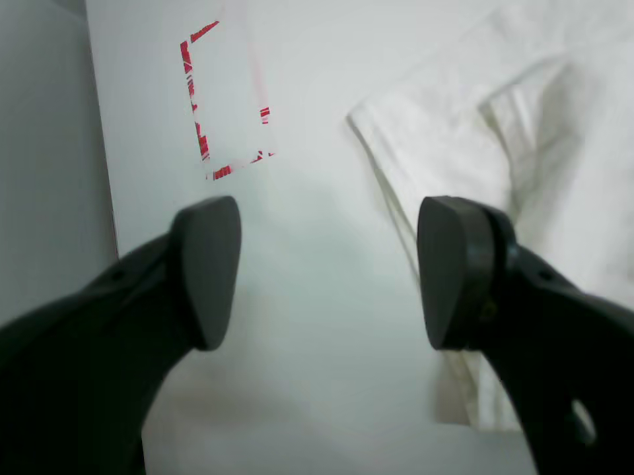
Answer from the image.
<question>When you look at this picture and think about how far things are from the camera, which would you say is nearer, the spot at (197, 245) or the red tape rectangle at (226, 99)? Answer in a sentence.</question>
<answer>In the depth comparison of the spot at (197, 245) and the red tape rectangle at (226, 99), the closer one is the spot at (197, 245).</answer>
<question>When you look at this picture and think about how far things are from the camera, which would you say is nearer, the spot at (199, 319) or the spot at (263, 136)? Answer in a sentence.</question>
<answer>In the depth comparison of the spot at (199, 319) and the spot at (263, 136), the closer one is the spot at (199, 319).</answer>
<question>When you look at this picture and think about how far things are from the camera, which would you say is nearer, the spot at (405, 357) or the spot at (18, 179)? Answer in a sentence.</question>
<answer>In the depth comparison of the spot at (405, 357) and the spot at (18, 179), the closer one is the spot at (405, 357).</answer>
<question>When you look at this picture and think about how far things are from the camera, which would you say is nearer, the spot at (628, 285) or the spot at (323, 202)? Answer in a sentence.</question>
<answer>In the depth comparison of the spot at (628, 285) and the spot at (323, 202), the closer one is the spot at (628, 285).</answer>
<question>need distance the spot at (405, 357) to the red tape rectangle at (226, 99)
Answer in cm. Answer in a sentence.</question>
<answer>The red tape rectangle at (226, 99) lies at a distance from the spot at (405, 357) of about 27.6cm.</answer>
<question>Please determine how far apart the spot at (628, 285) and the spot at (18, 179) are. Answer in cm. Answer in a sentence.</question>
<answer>The spot at (628, 285) and the spot at (18, 179) sit about 69.4cm from each other.</answer>
